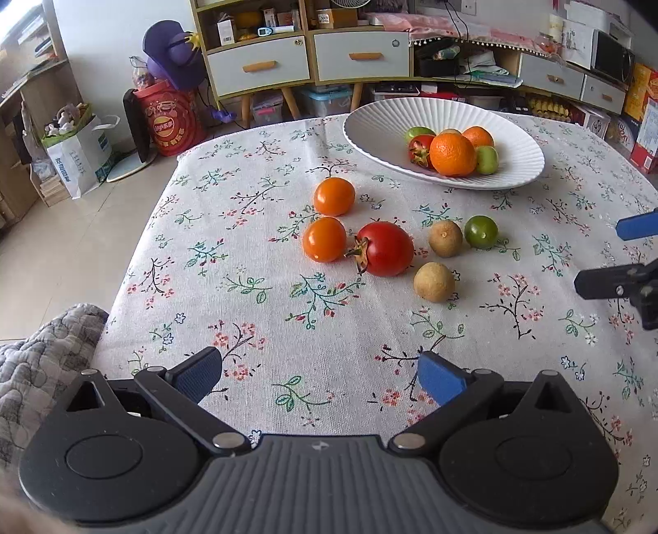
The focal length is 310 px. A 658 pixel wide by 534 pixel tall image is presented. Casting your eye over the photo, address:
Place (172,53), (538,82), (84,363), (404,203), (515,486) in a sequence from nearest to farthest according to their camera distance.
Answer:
(515,486) < (84,363) < (404,203) < (172,53) < (538,82)

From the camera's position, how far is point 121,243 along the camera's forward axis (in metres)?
0.84

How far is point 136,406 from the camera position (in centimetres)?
8.0

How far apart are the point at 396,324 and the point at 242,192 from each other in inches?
8.21

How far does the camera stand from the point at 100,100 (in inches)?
41.20

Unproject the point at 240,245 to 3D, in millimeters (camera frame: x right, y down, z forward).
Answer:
(-66, -30, 250)

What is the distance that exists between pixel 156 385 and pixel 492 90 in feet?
5.08

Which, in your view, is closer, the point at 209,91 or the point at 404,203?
the point at 404,203

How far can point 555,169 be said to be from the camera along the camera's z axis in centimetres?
29.0

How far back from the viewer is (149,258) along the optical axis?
0.836 feet

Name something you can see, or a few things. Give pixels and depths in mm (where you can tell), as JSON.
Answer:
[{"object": "grey quilted cloth", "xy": [45, 353]}, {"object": "white ribbed bowl", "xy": [370, 123], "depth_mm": 304}, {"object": "red persimmon-like fruit", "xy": [385, 249], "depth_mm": 191}]

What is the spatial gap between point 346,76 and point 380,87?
0.538ft

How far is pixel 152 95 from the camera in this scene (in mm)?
937

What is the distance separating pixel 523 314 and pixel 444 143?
0.494 feet

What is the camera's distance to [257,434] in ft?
0.50

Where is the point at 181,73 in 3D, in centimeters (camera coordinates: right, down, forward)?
(-54.4, -81.9, 90.9)

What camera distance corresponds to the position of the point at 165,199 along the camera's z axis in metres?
0.32

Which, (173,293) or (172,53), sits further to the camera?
(172,53)
